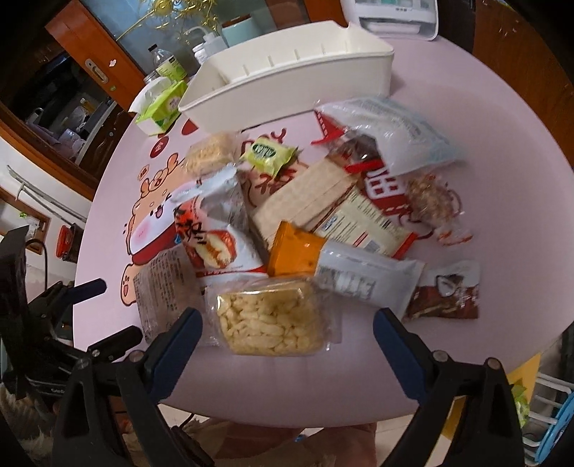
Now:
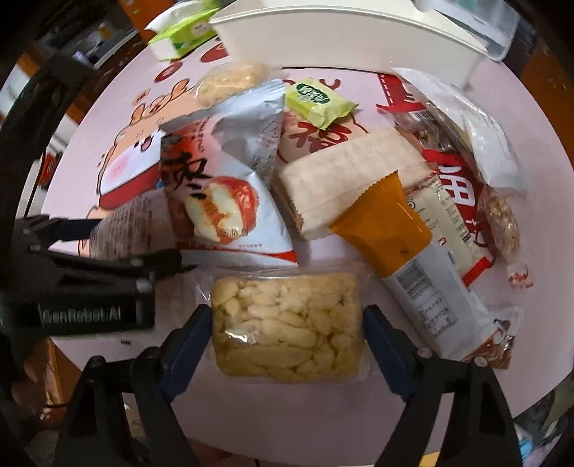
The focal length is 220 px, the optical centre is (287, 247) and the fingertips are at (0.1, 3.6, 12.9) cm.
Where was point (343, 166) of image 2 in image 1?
[288, 200]
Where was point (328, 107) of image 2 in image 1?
[275, 159]
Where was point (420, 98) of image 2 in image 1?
[341, 125]
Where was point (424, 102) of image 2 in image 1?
[344, 127]
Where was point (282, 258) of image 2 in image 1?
[257, 272]
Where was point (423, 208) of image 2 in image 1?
[343, 216]
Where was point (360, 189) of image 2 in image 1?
[300, 213]
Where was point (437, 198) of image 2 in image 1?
[354, 205]
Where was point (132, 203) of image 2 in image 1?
[164, 255]
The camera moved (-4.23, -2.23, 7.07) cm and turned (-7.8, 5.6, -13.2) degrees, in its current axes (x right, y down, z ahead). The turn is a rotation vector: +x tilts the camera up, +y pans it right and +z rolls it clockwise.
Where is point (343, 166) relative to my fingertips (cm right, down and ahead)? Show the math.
Same point in image 1: (288, 200)
Lens distortion: too large to triangulate
Depth by eye ≈ 13.6 cm
Right of the camera ≈ 3.7 cm
Down from the camera ≈ -5.4 cm
Offset = (right, down, depth) - fingertips = (3.7, -5.4, 13.6) - (0.1, 3.6, 12.9) = (3.6, -9.0, 0.7) cm
Between the fingers? no
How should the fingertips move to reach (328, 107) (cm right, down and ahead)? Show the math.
Same point in image 1: (275, 159)
Lens distortion: too large to triangulate
Depth by eye ≈ 14.9 cm
Right of the camera ≈ 3.3 cm
Down from the camera ≈ -11.2 cm
Offset = (right, down, depth) - fingertips = (3.3, -11.2, 14.9) - (0.1, 3.6, 12.9) = (3.2, -14.8, 2.0) cm
Between the fingers? no
